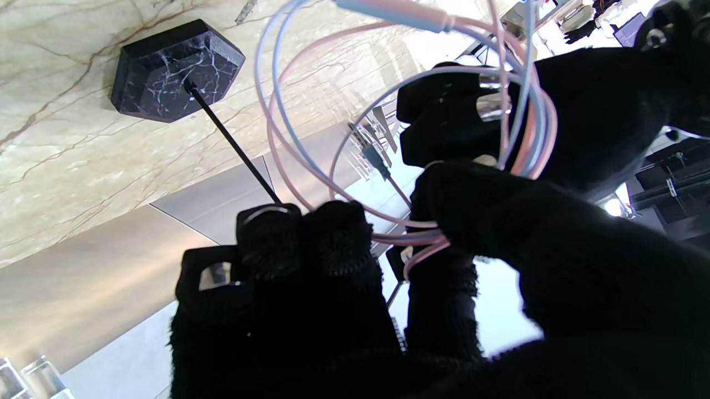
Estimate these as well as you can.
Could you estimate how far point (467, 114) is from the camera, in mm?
Roughly 133 millimetres from the viewpoint.

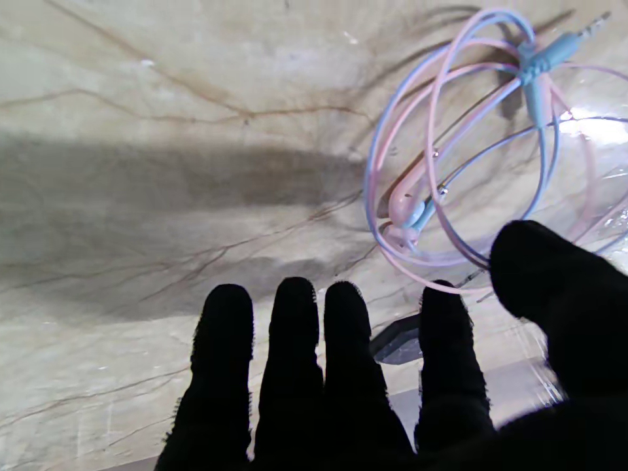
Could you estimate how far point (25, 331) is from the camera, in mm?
Roughly 169 millimetres from the viewpoint.

